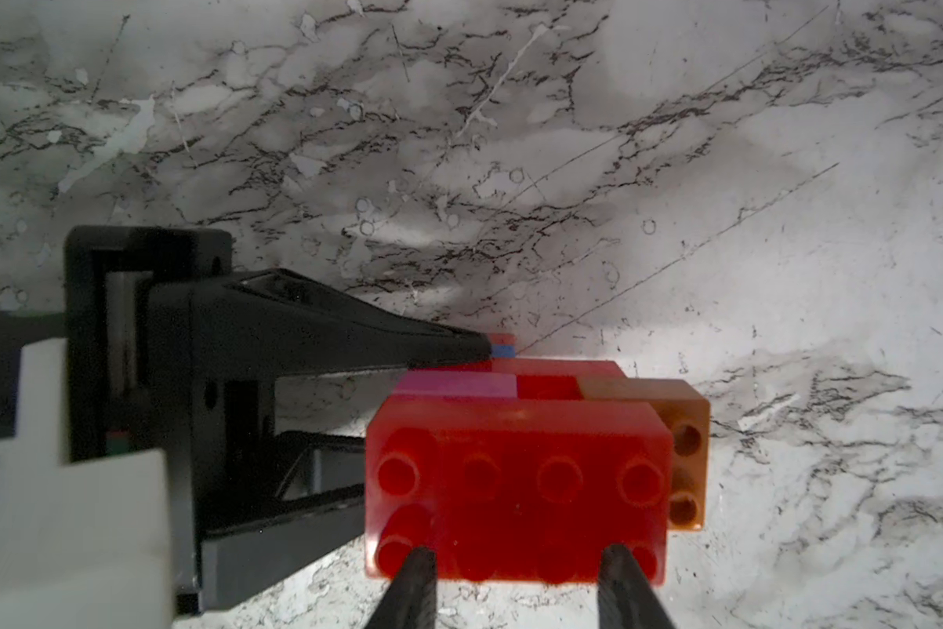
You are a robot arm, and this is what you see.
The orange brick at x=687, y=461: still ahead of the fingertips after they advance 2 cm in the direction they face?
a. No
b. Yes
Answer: b
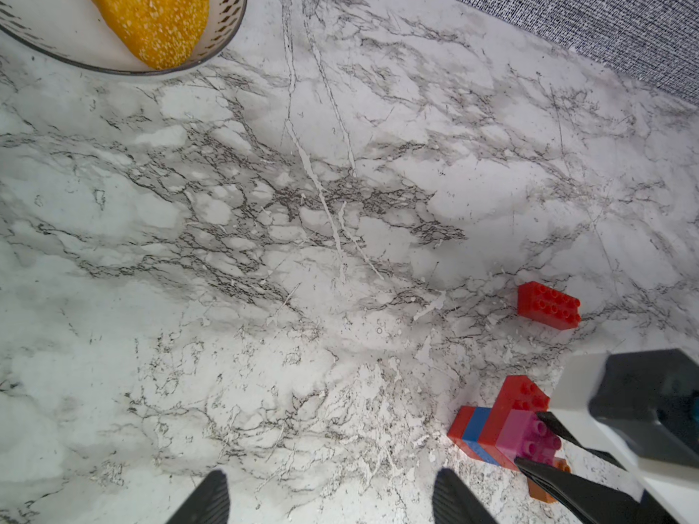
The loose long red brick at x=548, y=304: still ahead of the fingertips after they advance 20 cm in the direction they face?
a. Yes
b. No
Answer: a
